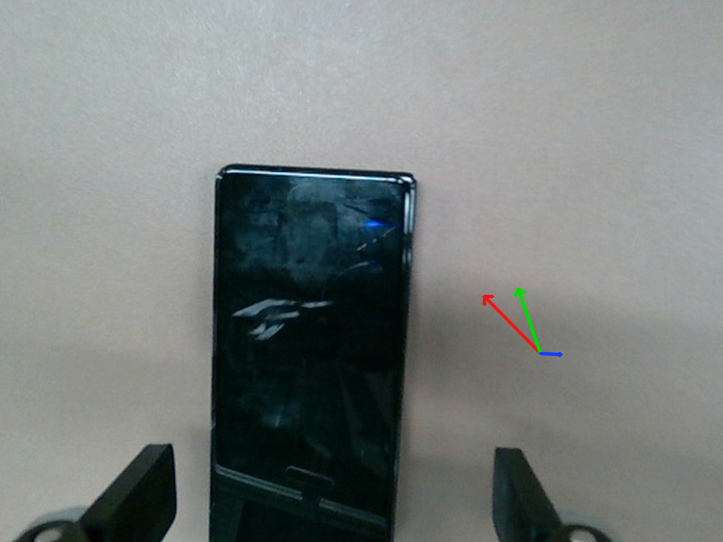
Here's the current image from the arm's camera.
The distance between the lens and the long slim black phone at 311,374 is 7.7 inches.
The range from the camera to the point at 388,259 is 7.4 inches.
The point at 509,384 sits 8.3 inches from the camera.
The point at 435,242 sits 8.0 inches from the camera.
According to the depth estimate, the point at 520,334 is 8.2 inches from the camera.
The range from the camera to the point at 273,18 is 7.6 inches.
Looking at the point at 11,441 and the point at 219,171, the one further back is the point at 11,441.
